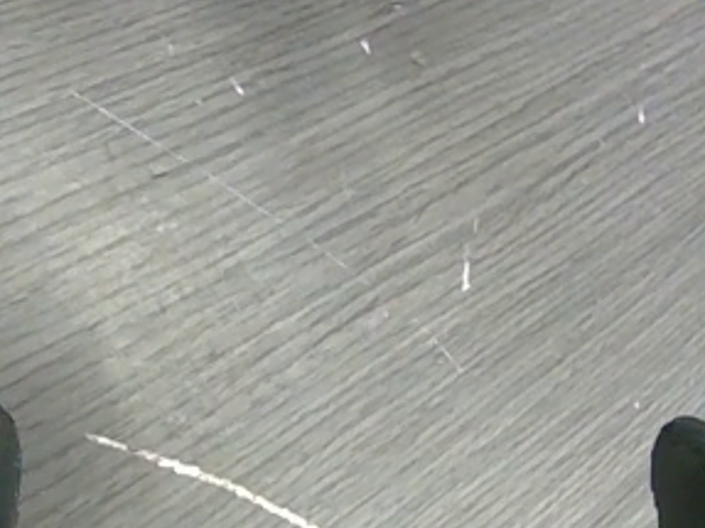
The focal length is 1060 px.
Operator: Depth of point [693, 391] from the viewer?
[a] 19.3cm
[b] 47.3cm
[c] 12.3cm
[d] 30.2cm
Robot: [d] 30.2cm
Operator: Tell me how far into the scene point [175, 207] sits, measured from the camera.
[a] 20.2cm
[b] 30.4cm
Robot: [a] 20.2cm
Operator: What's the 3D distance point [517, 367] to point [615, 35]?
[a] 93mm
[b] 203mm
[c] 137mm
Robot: [a] 93mm
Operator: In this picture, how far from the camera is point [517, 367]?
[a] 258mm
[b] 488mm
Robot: [a] 258mm
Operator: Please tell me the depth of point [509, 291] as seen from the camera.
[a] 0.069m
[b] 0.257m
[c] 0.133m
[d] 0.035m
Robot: [b] 0.257m
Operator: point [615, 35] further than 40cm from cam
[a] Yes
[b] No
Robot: [b] No
